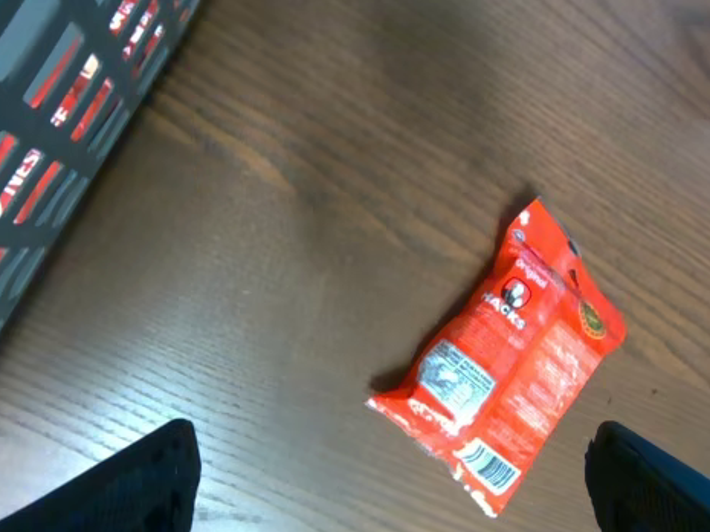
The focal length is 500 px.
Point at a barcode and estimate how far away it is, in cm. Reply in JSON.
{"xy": [486, 463], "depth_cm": 29.6}
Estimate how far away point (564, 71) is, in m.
0.346
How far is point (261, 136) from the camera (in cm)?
29.5
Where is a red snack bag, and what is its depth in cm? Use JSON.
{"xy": [483, 399], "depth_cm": 28.9}
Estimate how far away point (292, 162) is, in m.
0.299
